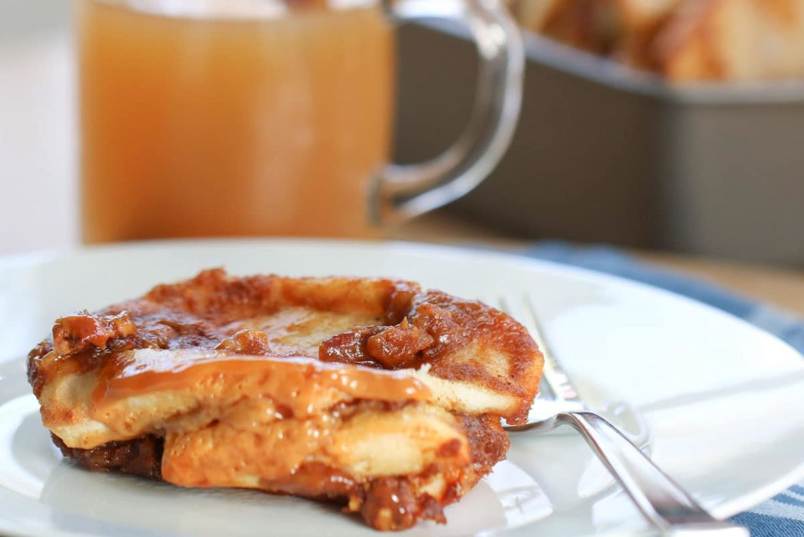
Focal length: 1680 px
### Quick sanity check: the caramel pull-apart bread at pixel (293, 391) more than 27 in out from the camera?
No.

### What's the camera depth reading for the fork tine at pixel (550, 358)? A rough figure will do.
Approximately 16 in.

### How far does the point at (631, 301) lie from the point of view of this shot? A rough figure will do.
Approximately 18 in.

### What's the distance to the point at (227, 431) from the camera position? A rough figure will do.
Approximately 12 in.

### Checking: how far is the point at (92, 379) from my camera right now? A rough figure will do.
Approximately 13 in.

